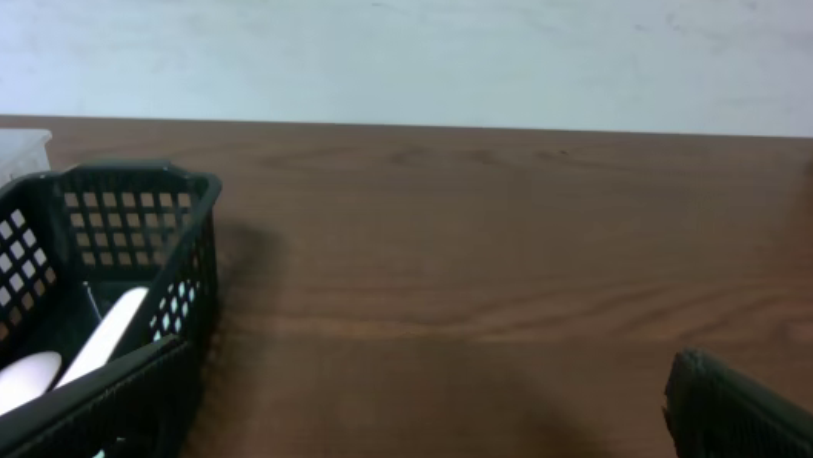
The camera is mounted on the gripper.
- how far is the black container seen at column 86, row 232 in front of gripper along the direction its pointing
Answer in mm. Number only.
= 228
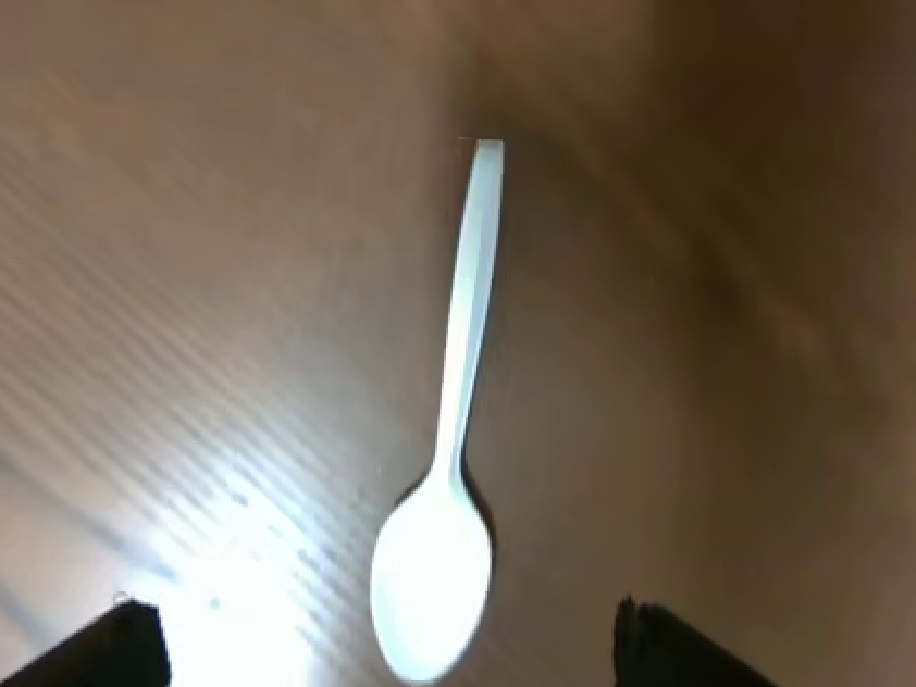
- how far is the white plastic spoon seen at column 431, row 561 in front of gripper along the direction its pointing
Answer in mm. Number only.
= 112
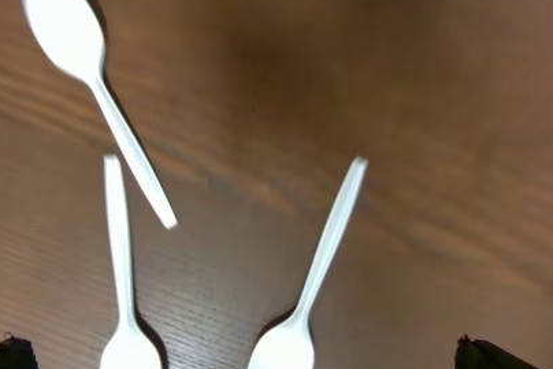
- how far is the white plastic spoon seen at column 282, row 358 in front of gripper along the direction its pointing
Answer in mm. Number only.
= 132
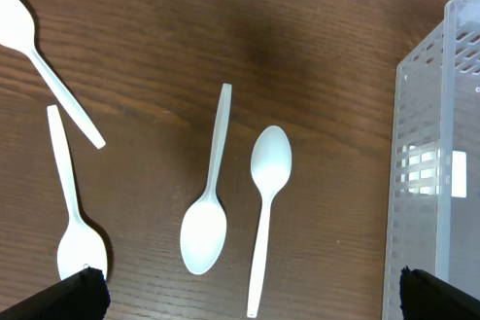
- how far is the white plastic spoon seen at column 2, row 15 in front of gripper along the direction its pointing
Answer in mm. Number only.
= 232
